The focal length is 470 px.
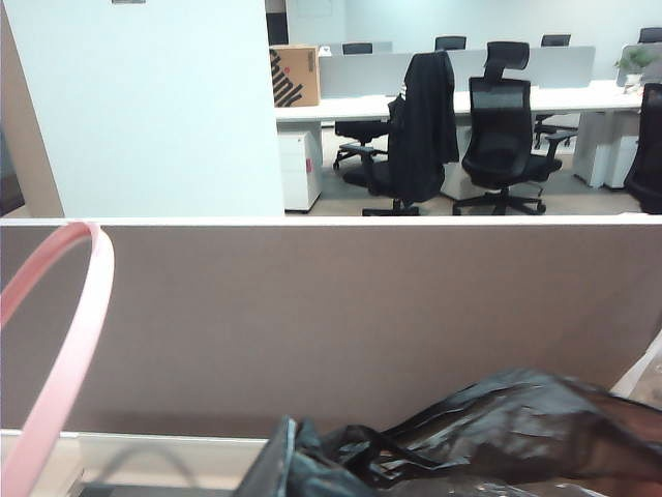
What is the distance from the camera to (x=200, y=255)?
1.726 ft

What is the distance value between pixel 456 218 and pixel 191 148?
5.852ft

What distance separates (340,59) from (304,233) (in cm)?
365.5

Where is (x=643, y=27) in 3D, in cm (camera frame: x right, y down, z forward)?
(287.9, -205.9, 440.0)

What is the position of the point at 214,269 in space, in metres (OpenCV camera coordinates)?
(-0.139, 0.026, 0.533)

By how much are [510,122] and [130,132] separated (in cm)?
221.7

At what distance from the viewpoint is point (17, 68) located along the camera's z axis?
5.442ft

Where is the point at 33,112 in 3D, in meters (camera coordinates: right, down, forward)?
(-1.085, -0.481, 1.688)

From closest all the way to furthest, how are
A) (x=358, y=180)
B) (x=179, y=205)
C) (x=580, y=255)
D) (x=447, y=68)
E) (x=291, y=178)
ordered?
(x=580, y=255), (x=179, y=205), (x=447, y=68), (x=358, y=180), (x=291, y=178)

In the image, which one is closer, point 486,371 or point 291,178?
point 486,371

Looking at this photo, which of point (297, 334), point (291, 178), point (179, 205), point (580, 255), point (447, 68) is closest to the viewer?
point (580, 255)

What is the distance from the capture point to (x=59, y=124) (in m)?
1.738

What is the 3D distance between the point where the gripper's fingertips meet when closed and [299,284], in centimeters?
43.8

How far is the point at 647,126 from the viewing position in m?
2.625

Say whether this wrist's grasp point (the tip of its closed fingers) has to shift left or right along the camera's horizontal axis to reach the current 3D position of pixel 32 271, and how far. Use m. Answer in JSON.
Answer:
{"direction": "left", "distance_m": 0.208}

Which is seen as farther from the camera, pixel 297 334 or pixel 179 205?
pixel 179 205

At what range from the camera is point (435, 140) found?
2804mm

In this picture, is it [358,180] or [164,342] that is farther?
[358,180]

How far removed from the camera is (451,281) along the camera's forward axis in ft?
1.689

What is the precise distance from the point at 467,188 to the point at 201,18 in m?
2.245

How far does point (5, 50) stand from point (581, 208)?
363.5 cm

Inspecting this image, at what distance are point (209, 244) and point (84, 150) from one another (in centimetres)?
157.7

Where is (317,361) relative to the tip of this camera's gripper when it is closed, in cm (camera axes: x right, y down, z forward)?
(-1.6, 10.4, 48.2)

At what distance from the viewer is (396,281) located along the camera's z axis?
1.707ft

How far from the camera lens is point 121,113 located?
72.99 inches

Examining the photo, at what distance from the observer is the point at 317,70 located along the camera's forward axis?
11.774ft

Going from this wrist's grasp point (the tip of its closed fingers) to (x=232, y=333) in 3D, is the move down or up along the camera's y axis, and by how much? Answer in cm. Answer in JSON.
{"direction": "down", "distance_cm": 6.8}
